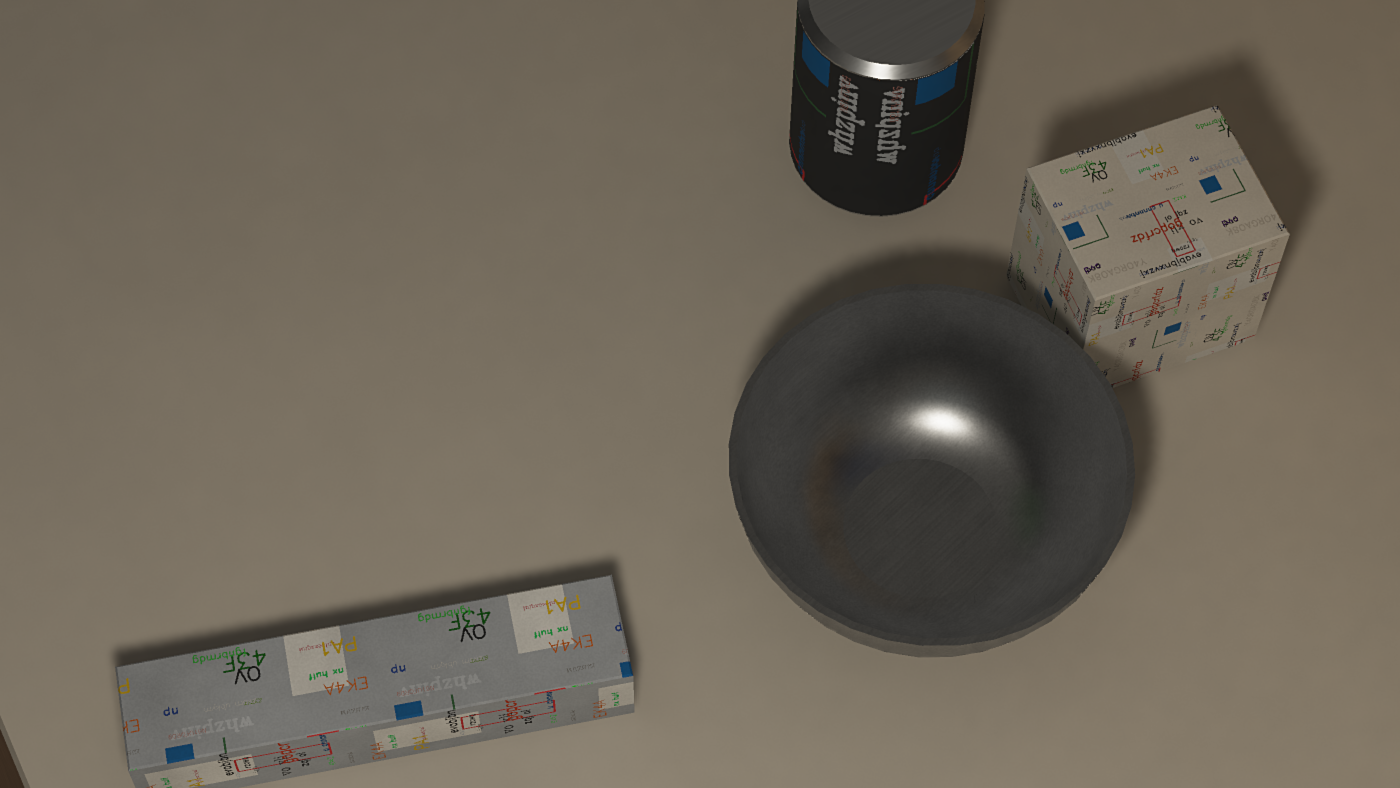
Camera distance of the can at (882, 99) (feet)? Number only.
3.9

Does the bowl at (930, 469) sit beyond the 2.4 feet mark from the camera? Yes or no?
Yes

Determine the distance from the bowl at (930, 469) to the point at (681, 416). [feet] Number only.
0.3

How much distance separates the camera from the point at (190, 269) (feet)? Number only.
4.1

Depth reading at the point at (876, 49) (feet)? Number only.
3.9

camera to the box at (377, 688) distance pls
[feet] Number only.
3.7

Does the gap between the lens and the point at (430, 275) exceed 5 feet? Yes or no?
No

